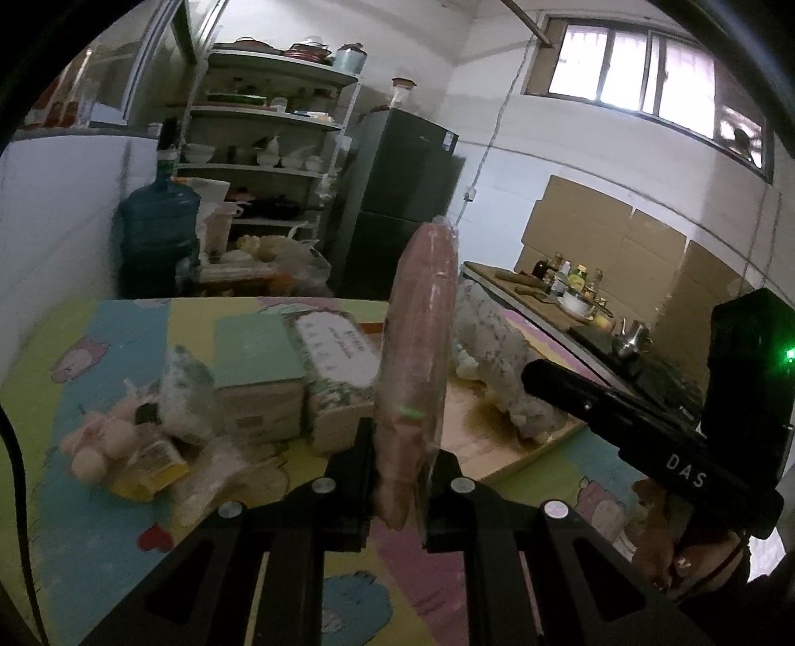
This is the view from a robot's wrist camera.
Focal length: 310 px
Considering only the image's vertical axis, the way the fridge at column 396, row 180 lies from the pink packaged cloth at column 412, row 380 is up.
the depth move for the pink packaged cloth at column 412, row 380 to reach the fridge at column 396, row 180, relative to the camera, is farther
